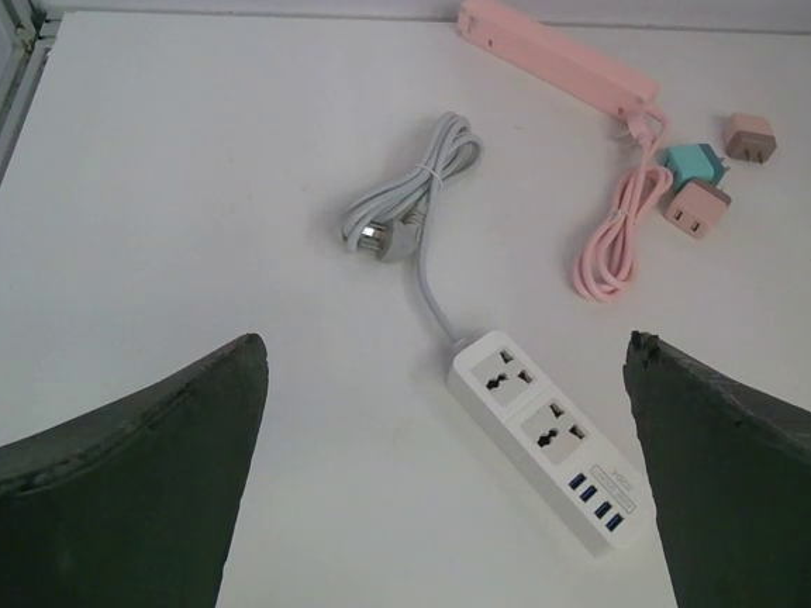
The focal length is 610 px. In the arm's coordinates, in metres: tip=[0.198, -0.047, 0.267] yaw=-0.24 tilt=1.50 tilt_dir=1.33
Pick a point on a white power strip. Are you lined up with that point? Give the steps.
White power strip: pixel (592, 487)
Where the gripper would land if it went straight down: (396, 555)
Error right in the picture ≈ 0.116 m
Error up in the picture ≈ 0.037 m
Picture right, in the arm's axes = (cos(yaw), sin(yaw)) = (cos(-0.24), sin(-0.24)) = (0.971, -0.238)
Picture up, in the arm's axes = (-sin(yaw), cos(yaw)) = (0.238, 0.971)
Move = error right · picture right + error up · picture up = 0.116 · (0.971, -0.238) + 0.037 · (0.238, 0.971) = (0.121, 0.008) m
Target = tip + move = (0.198, -0.047) + (0.121, 0.008) = (0.319, -0.039) m
Length of the move = √(0.121² + 0.008²) = 0.121 m
Lined up (within 0.02 m)? 0.121 ≥ 0.02, so no
